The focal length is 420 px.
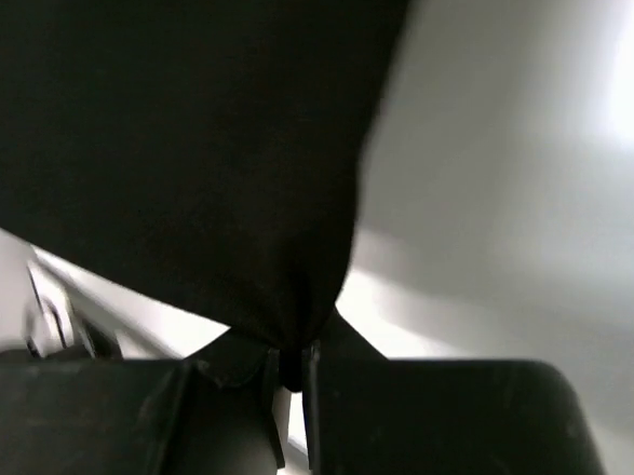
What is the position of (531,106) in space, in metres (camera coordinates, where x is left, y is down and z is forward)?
(-0.076, -0.046, 0.148)

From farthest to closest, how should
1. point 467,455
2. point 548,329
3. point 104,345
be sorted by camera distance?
point 104,345, point 548,329, point 467,455

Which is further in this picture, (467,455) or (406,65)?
(406,65)

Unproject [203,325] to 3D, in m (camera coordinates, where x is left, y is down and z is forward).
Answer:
(0.101, 0.078, 0.376)

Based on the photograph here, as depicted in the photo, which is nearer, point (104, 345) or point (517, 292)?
point (517, 292)

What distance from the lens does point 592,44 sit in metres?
0.132

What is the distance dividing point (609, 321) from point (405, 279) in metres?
0.085

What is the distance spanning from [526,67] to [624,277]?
3.15 inches

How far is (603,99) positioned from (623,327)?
0.079m

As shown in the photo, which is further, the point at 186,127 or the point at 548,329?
the point at 186,127

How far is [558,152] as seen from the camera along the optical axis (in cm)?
14.6

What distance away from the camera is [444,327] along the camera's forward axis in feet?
0.654

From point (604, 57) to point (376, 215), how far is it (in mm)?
109

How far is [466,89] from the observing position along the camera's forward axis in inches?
6.40

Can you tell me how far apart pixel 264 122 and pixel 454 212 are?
8.9 cm

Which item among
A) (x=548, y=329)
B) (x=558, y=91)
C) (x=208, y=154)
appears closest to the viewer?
(x=558, y=91)

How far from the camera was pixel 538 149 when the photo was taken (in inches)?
5.92

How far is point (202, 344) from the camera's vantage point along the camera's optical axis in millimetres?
387

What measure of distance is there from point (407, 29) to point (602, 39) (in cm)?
7.1

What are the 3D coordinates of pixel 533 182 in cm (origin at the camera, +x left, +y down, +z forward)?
(-8.0, -2.0, 15.5)

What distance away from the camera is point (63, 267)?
66.1 centimetres

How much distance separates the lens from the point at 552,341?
0.542 feet

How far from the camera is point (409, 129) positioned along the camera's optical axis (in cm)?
18.4
